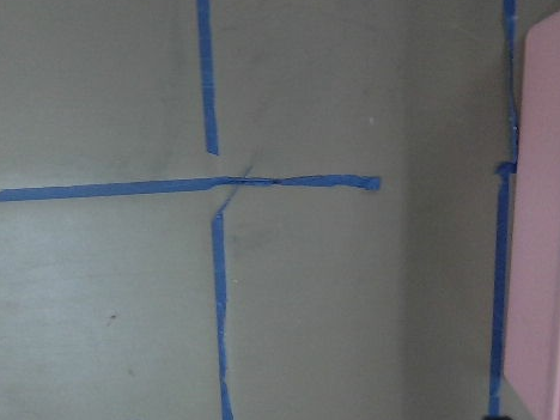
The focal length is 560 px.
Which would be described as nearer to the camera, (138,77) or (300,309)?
(138,77)

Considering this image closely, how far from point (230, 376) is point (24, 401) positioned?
0.180 m

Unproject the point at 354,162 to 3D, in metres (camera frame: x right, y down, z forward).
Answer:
(0.061, -0.039, 0.455)

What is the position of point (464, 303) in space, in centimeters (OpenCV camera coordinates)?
(15.8, 8.0, 47.7)

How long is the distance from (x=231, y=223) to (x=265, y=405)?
16.4cm

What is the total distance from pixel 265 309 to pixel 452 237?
169 mm

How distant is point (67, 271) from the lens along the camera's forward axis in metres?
0.456

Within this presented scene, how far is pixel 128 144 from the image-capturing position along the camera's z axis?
44.5 cm

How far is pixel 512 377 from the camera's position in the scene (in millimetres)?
468

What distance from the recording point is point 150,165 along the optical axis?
1.470 ft

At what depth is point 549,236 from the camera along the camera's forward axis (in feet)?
1.318

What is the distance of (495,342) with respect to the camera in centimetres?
48.3

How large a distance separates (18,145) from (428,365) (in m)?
0.389

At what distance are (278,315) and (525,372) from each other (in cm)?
20.2

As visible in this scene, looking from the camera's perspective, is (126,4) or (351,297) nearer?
(126,4)

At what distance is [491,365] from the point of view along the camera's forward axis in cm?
48.6

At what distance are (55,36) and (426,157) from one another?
30.8cm

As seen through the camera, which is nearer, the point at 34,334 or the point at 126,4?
the point at 126,4

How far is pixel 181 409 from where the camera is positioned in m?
0.476

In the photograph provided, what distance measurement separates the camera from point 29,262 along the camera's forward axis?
0.454 metres

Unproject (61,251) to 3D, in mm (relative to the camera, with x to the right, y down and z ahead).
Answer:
(-180, 35, 454)
